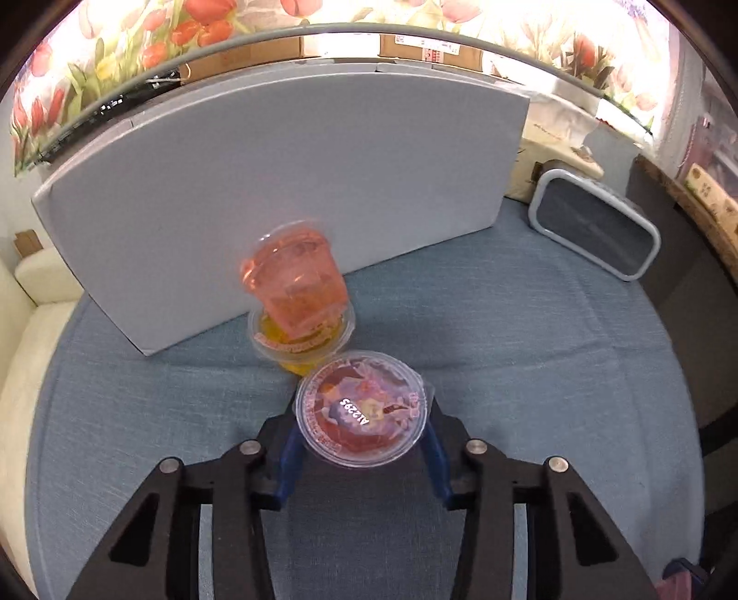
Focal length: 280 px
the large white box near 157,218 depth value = 3.5 inches
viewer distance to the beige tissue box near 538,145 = 7.8 inches
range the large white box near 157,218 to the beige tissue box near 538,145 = 11.9 inches
